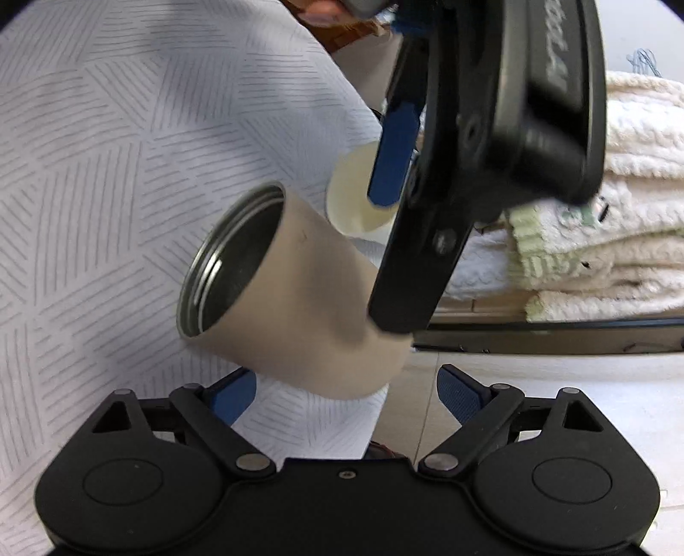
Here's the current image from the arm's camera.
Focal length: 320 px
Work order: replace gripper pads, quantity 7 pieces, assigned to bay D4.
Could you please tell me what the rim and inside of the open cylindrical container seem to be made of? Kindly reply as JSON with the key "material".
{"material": "metal"}

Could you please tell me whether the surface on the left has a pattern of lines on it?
Yes, it is covered with groups of parallel lines running in different directions.

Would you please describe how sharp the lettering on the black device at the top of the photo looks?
The lettering looks blurry and is hard to read clearly.

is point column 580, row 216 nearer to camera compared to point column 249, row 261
No

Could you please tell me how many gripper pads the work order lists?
7 pieces

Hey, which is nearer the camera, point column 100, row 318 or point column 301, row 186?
Point column 100, row 318

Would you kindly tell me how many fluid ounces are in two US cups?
16 US fluid ounces

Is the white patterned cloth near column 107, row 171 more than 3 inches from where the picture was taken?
Yes

